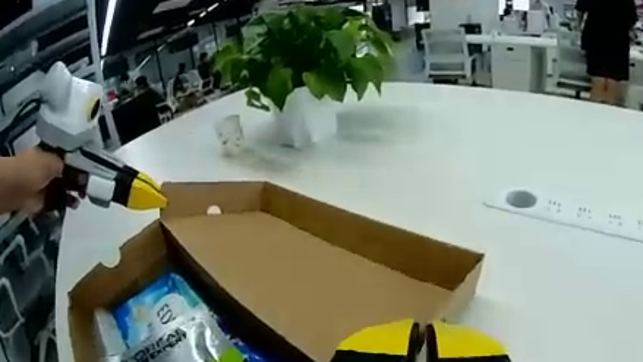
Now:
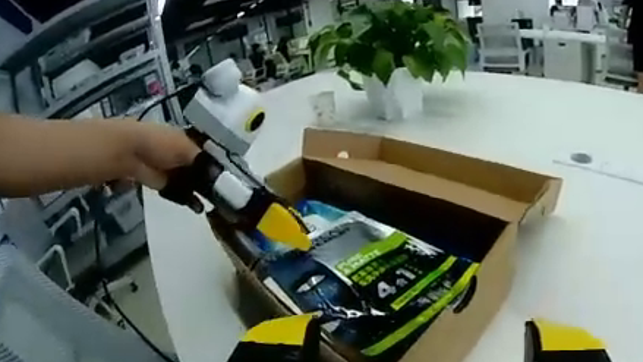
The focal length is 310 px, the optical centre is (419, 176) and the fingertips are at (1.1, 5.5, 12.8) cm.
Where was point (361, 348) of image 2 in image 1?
out of view
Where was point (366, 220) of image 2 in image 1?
[209, 323]
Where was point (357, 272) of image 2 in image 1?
out of view
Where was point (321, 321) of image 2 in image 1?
out of view
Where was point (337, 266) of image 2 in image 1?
out of view
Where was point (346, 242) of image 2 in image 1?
[177, 359]
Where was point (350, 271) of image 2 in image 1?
out of view
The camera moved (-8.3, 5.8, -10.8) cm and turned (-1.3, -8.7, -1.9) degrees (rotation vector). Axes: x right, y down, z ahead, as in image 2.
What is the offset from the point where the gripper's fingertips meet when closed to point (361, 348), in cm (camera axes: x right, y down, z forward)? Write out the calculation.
In image 1: out of view, so can't triangulate
Depth: about 16.6 cm
Right of the camera: about -3.5 cm
Down from the camera: about 10.4 cm
Offset = (right, down, depth) - fingertips = (-3.5, 10.4, 16.6) - (1.1, 5.5, 12.8) = (-4.6, 4.9, 3.8) cm
Would closing now pinch that exact spot? no
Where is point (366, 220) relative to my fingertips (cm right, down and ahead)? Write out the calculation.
In image 1: (209, 323)
Lens distortion: too large to triangulate
Depth: about 31.2 cm
Right of the camera = (x - centre x) * depth / focal length = (366 - 419) * 31.2 / 310 = -5.3 cm
Down from the camera = (y - centre y) * depth / focal length = (220 - 176) * 31.2 / 310 = 4.4 cm
Offset = (right, down, depth) - fingertips = (-5.3, 4.4, 31.2) - (1.1, 5.5, 12.8) = (-6.4, -1.1, 18.4) cm
Would closing now pinch that exact spot? no
